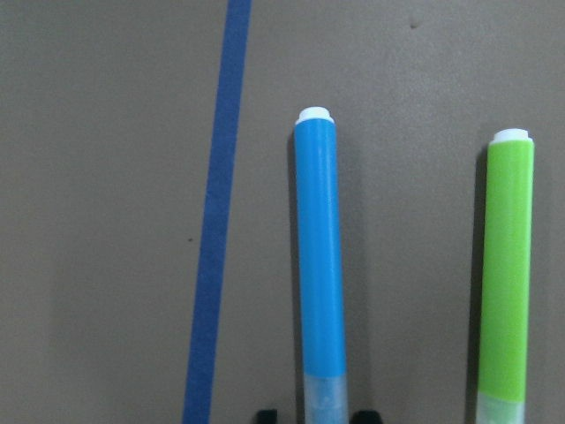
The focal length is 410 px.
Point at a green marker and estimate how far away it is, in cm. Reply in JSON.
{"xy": [500, 401], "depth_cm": 14.0}
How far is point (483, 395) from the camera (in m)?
0.144
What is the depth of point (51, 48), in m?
0.172
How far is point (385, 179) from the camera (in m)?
0.163
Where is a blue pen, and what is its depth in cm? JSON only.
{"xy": [314, 130], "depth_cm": 15.1}
